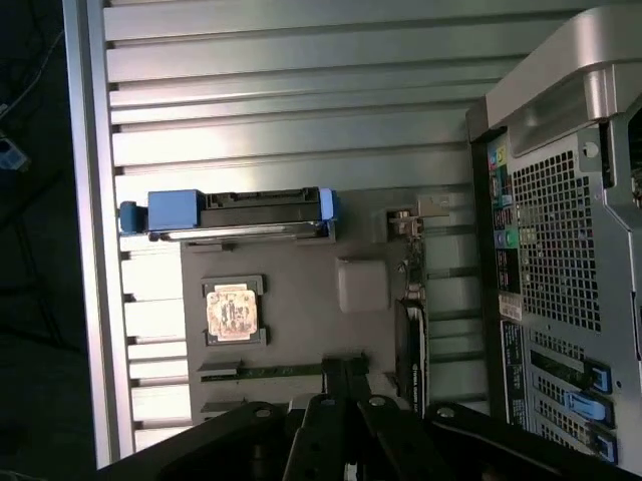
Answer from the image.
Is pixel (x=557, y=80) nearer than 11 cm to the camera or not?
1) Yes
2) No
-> 2) No
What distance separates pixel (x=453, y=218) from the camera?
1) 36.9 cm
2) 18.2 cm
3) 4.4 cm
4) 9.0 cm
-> 1) 36.9 cm
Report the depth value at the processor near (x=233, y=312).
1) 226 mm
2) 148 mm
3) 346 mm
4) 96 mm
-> 3) 346 mm
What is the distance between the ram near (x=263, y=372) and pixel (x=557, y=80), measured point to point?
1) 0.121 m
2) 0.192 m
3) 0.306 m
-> 3) 0.306 m
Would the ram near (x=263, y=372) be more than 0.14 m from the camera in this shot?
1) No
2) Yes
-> 2) Yes
